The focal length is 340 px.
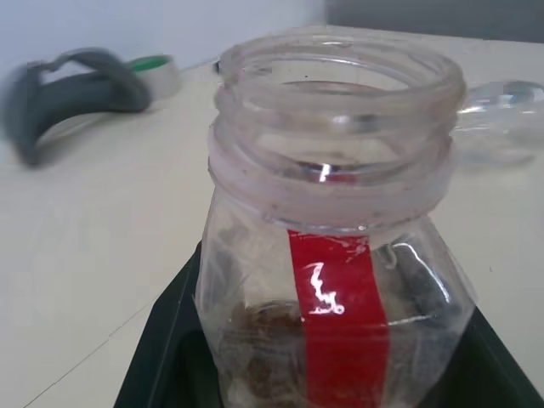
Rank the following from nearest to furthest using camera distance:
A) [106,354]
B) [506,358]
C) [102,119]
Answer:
[506,358]
[106,354]
[102,119]

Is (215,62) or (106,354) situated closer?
(106,354)

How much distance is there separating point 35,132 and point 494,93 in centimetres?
43.6

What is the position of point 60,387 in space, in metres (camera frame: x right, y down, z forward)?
(-0.111, 0.096, 0.174)

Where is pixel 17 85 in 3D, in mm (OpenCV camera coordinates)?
(-252, -121, 328)

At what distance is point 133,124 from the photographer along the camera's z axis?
41.4cm

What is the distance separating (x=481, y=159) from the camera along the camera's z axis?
10.85 inches

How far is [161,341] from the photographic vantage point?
60mm

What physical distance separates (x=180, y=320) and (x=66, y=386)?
162mm

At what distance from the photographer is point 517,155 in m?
0.284

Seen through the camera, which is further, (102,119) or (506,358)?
(102,119)

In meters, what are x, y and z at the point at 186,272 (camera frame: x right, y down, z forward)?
(-0.019, 0.015, 0.077)

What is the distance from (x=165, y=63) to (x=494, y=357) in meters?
0.546

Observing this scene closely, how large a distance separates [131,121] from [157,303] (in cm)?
40.3

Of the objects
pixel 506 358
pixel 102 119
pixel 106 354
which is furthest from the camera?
pixel 102 119

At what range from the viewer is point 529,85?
261 mm

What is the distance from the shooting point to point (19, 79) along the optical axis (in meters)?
0.328

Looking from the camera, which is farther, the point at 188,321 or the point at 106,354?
the point at 106,354

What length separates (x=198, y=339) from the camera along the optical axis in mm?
62

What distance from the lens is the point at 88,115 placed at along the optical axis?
448 mm

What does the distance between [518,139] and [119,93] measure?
44.4cm

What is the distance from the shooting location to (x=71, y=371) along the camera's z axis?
18.1cm
